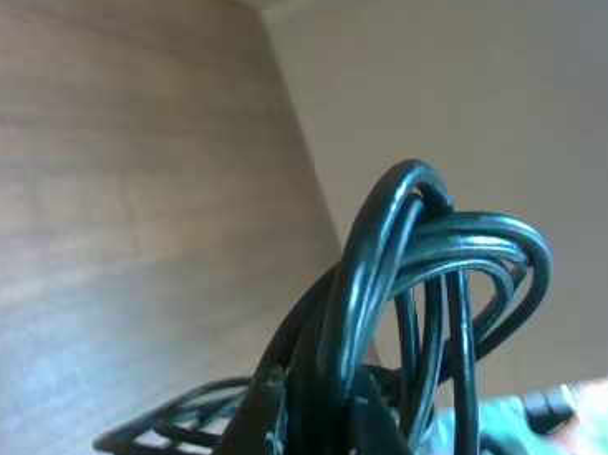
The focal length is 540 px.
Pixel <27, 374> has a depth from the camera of 0.428 metres.
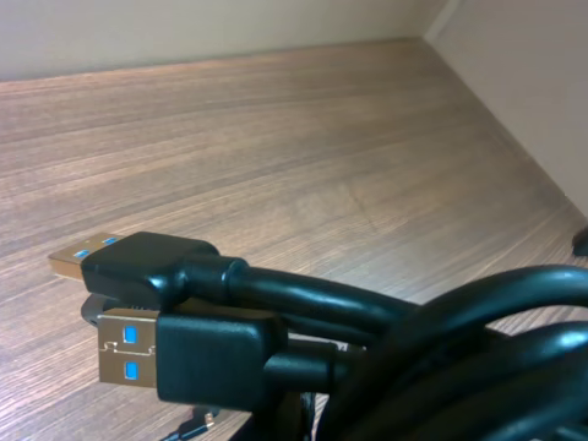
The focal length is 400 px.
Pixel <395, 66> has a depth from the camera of 0.815 metres.
